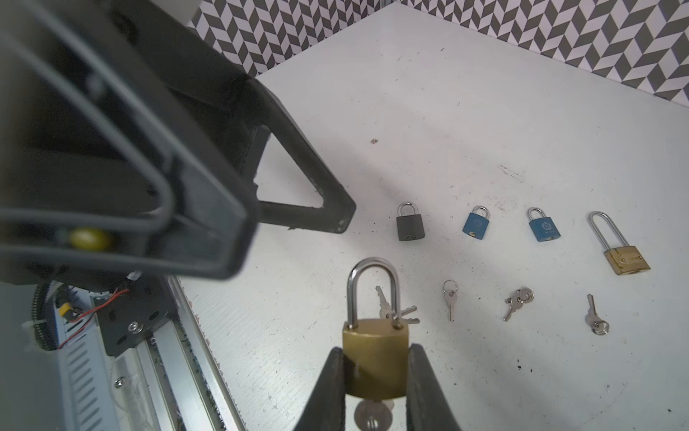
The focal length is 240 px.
Operator: Report the depth value at the spot at pixel [517, 157].
Robot: The spot at pixel [517, 157] sits about 13.7 in away.
Operator: Estimate depth: the spot at pixel [289, 33].
Robot: I'd say 22.2 in.
Operator: Is the spot at pixel [129, 337] out past 23 in from the camera? Write 1 for yes and 0 for no.
Robot: 0
Operator: Range to the spot at pixel [326, 199]?
Robot: Its depth is about 4.3 in.
Operator: Does the spot at pixel [636, 60] lie beyond 9 in of the camera? Write 1 for yes and 0 for no.
Robot: 1
Operator: Which lies at the greater depth: the spot at pixel [497, 70] or the spot at pixel [455, 291]?
Robot: It would be the spot at pixel [497, 70].
